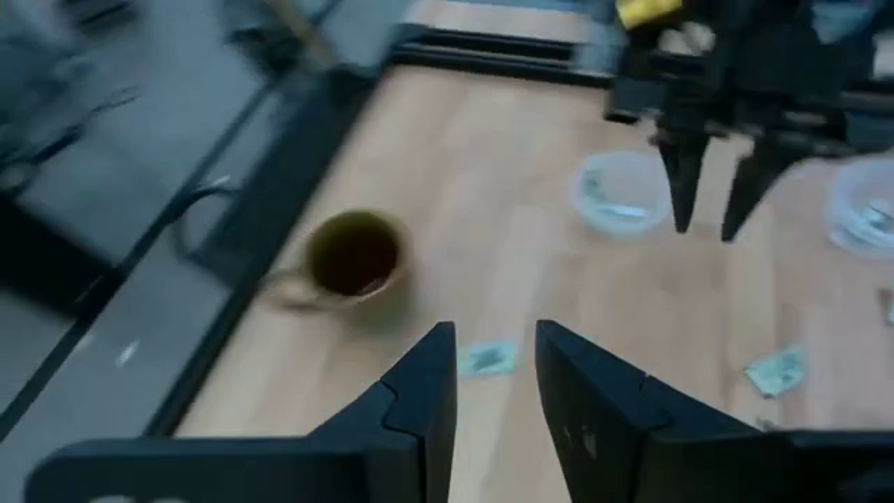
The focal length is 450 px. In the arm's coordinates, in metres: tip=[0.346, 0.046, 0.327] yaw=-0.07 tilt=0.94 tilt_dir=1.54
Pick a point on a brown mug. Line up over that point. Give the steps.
Brown mug: pixel (349, 267)
Where the gripper would land: (487, 497)
Error right in the image ≈ -0.131 m
Error up in the image ≈ 0.204 m
Image right, in the arm's axes = (cos(yaw), sin(yaw)) = (cos(-0.07), sin(-0.07)) = (0.998, -0.070)
Image up, in the arm's axes = (-sin(yaw), cos(yaw)) = (0.070, 0.998)
Move = error right * image right + error up * image up = -0.131 * (0.998, -0.070) + 0.204 * (0.070, 0.998) = (-0.116, 0.213) m
New position = tip + move = (0.346, 0.046) + (-0.116, 0.213) = (0.230, 0.259) m
Distance to move = sqrt((-0.116)^2 + 0.213^2) = 0.243 m
Lined up already (within 0.02 m)? 0.243 >= 0.02, so no
